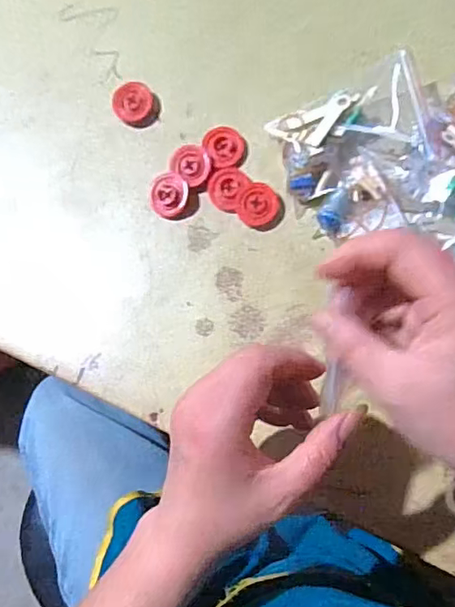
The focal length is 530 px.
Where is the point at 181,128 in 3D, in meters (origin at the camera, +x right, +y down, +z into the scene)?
(-0.036, -0.137, 0.463)

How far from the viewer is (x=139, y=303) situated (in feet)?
1.432

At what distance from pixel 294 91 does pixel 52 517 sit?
484mm

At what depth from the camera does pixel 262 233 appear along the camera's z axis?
0.427m

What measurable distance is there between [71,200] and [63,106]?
0.260 feet

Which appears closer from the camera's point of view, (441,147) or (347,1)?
(441,147)

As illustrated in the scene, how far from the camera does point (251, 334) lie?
0.410m

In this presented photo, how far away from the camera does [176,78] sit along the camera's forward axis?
471 millimetres

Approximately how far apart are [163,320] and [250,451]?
18.1 centimetres

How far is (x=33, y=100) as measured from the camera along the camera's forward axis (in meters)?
0.489

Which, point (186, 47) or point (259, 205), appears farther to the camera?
point (186, 47)

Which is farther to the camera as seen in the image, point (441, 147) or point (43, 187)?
point (43, 187)

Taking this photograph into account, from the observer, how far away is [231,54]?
47.4cm

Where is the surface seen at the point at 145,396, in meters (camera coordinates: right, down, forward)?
(-0.063, 0.074, 0.412)

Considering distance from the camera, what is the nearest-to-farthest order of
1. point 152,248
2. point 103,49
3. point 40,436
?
1. point 152,248
2. point 103,49
3. point 40,436

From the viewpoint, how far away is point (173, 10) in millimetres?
487

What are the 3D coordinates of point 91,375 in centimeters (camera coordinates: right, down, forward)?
(-10.8, 5.9, 42.5)

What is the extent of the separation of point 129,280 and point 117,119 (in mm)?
132

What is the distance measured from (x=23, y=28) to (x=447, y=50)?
0.351 meters

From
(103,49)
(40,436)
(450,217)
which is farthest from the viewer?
(40,436)

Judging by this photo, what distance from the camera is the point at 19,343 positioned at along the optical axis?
1.443ft

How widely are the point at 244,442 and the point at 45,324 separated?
0.789 feet

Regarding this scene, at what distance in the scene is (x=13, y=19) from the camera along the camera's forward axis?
20.24 inches
